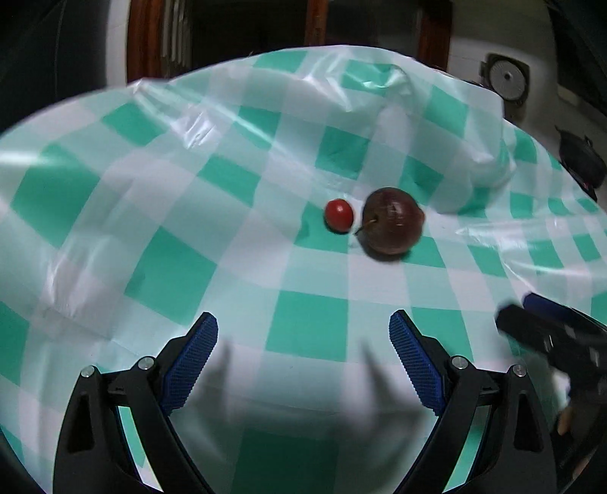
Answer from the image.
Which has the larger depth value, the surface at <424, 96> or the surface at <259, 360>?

surface at <424, 96>

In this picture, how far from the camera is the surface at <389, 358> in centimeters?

14.7

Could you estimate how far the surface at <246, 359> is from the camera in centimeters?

14.1

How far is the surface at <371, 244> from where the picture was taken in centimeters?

21.7

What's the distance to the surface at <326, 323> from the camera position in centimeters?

16.8

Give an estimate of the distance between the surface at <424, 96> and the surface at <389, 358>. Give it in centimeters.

28.1

